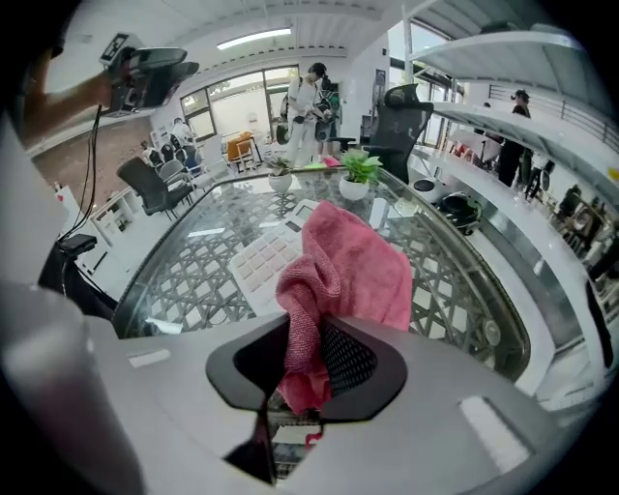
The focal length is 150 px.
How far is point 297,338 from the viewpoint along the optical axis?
83 mm

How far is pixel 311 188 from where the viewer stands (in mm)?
388

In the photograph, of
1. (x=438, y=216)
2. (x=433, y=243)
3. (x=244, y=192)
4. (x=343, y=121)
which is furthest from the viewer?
(x=343, y=121)

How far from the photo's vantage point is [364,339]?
2.57 inches

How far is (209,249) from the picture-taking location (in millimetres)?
233

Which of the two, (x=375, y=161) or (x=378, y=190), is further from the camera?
(x=378, y=190)

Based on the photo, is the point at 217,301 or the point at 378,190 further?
the point at 378,190

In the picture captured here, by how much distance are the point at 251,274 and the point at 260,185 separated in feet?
1.179

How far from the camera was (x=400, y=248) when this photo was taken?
0.667 ft

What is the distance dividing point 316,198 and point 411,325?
30.6cm

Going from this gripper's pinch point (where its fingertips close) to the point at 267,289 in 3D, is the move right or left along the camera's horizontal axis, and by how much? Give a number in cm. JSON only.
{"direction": "left", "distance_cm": 3.7}

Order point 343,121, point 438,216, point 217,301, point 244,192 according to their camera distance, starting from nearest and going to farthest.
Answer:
point 217,301, point 438,216, point 244,192, point 343,121

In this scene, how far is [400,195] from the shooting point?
32.8 centimetres

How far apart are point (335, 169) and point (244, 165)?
9.728 ft

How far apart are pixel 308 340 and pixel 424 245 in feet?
0.758

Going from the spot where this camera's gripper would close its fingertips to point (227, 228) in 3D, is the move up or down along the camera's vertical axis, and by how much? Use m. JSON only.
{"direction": "up", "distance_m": 0.081}

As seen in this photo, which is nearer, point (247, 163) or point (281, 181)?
point (281, 181)

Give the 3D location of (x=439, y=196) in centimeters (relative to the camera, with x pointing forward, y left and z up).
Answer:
(91.3, -104.1, 36.6)

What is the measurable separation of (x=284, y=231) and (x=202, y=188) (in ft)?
6.180

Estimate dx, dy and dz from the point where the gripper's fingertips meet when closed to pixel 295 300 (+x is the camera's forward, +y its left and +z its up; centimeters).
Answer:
(-1.0, 0.3, 1.3)

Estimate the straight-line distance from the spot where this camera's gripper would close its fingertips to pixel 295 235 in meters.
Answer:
0.104

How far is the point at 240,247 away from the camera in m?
0.234

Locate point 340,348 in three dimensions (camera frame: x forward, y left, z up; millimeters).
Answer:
(74, -18, -63)

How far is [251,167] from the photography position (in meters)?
3.201

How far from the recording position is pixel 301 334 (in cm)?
8.5

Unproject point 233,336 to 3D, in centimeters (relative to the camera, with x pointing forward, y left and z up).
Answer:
(6.6, 4.2, -5.2)

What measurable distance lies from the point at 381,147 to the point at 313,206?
0.668 meters
